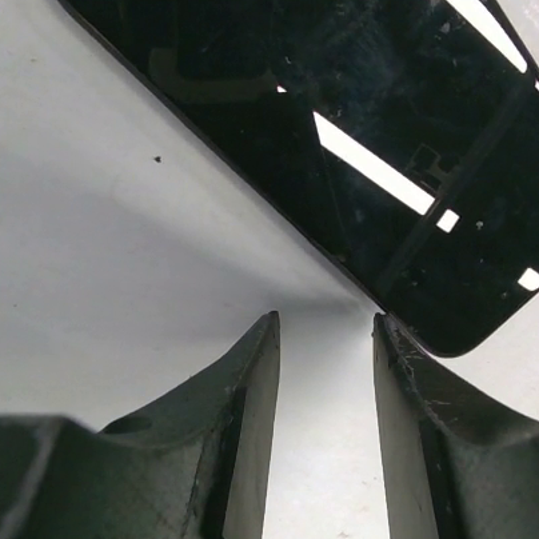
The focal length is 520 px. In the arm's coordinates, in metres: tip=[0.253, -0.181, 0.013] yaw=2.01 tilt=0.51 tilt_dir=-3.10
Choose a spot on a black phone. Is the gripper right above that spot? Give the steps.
Black phone: at (355, 71)
Spot straight below the gripper: (322, 317)
Error right in the image: about 0.006 m
Error up in the image: about 0.068 m
Image right, in the arm's axes = (cos(yaw), sin(yaw)) = (cos(2.01), sin(2.01)) = (-0.425, 0.905)
Image up, in the arm's axes = (-sin(yaw), cos(yaw)) = (-0.905, -0.425)
Move = error right * image right + error up * image up = 0.006 * (-0.425, 0.905) + 0.068 * (-0.905, -0.425) = (-0.064, -0.023) m
Goal = tip + move = (0.253, -0.181) + (-0.064, -0.023) = (0.189, -0.204) m
Length of the move = sqrt((-0.064)^2 + (-0.023)^2) = 0.068 m
Lined up (within 0.02 m)? 0.068 >= 0.02, so no
